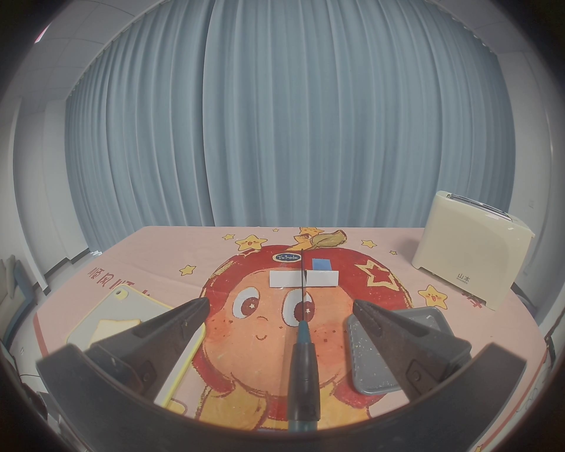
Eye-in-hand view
<question>Checking: how far is pixel <308, 124> from my camera right now (cm)? No need to be exact.</question>
<answer>Roughly 75 cm.</answer>
<question>Checking: how far is pixel <205, 163> from my camera right now (cm)? No need to be exact.</question>
<answer>Roughly 84 cm.</answer>
<question>Checking: how far is pixel <266, 124> from my camera right now (cm)? No need to be exact.</question>
<answer>Roughly 78 cm.</answer>
<question>Checking: how far is pixel <326, 133> from my camera right now (cm)? No need to be exact.</question>
<answer>Roughly 77 cm.</answer>
<question>Checking: how far is pixel <243, 334> from my camera right now (cm)? No need to be exact.</question>
<answer>Roughly 17 cm.</answer>
<question>Checking: how far is pixel <249, 222> from my camera right now (cm)? No need to be exact.</question>
<answer>Roughly 103 cm.</answer>
<question>i need the depth for pixel <239, 350>
(Unit: cm) No need to be exact.</question>
<answer>Roughly 15 cm.</answer>
<question>how far is pixel <243, 334> from pixel <266, 124> in real life
(Unit: cm) No need to be exact.</question>
<answer>Roughly 94 cm.</answer>
